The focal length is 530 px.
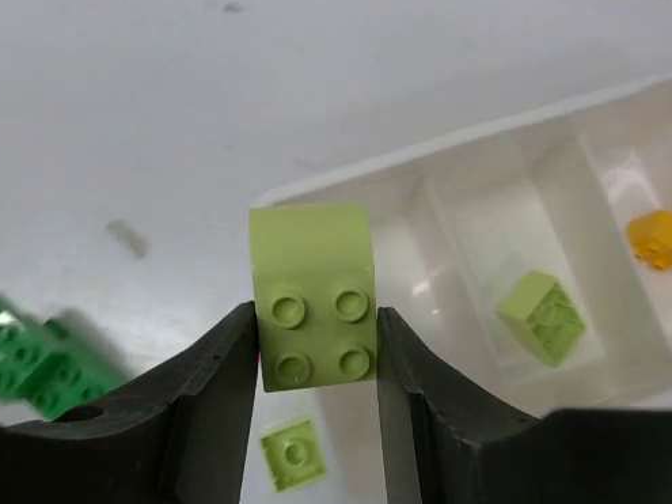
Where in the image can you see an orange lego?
[668,238]

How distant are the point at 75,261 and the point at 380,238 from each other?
18.3cm

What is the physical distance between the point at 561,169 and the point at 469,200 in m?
0.06

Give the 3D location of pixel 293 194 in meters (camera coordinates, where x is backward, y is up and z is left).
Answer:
(-0.239, 0.026, 0.019)

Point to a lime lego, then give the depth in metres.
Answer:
(540, 317), 0.295 metres

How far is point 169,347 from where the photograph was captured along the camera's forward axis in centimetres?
30.9

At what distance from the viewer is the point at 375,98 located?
1.137 ft

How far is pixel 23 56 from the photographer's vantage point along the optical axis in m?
0.34

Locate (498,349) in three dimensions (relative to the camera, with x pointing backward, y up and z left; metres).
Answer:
(-0.312, -0.057, -0.096)

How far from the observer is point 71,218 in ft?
1.05

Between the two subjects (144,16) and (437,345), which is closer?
(437,345)

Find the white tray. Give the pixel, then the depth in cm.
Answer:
(433, 173), 28.2 cm

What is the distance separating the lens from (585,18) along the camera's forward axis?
36.6cm

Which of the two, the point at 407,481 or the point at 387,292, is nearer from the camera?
the point at 407,481

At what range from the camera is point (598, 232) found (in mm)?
287

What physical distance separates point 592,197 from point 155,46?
11.13 inches

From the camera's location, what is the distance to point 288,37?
35.2cm

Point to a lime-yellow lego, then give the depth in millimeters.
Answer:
(312,295), 142 millimeters

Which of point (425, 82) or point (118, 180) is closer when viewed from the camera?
point (118, 180)

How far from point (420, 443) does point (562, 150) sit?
276 mm

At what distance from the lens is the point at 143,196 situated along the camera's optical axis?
1.070ft
